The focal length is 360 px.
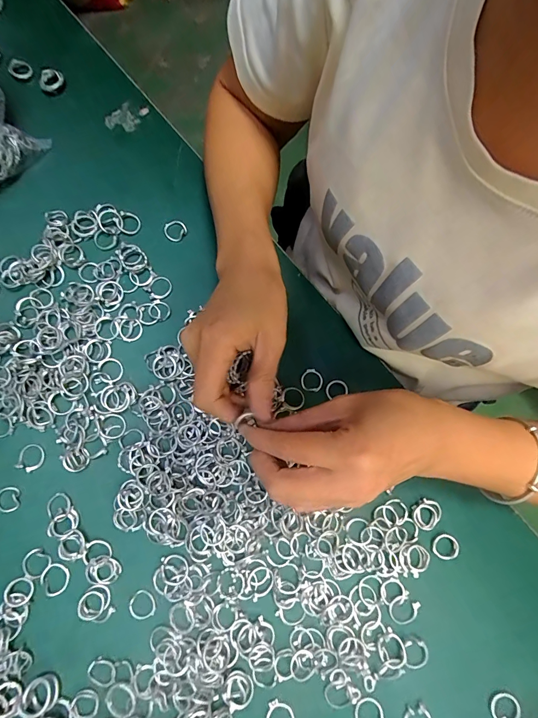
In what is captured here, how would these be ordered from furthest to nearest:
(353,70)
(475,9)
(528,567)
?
1. (528,567)
2. (353,70)
3. (475,9)

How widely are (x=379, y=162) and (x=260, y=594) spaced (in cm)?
32.6

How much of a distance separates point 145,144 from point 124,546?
15.22 inches

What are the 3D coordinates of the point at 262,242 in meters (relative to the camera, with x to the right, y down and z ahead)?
(-0.005, -0.085, 0.264)

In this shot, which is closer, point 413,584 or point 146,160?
point 413,584

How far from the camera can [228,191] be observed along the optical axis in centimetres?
29.7

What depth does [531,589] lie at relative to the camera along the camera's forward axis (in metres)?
0.30

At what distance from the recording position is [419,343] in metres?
0.25

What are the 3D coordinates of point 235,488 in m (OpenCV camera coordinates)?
(-0.029, 0.111, 0.305)

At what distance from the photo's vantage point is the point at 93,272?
33.7 cm

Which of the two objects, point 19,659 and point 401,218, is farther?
point 19,659

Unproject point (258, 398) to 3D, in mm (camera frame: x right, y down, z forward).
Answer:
(-7, 25, 222)

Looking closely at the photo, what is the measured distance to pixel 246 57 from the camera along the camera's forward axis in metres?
0.28

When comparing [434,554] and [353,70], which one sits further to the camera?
[434,554]

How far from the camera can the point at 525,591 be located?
0.997 feet

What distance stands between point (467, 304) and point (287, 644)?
0.29 metres

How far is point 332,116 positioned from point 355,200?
0.05 m

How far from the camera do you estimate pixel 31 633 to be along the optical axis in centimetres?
27.6

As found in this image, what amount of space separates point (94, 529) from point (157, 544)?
0.05 meters

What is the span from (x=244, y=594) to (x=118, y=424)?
176mm

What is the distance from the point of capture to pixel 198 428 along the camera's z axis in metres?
0.31

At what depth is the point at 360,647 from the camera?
0.28 m

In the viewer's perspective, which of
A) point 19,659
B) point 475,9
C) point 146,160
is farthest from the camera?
point 146,160
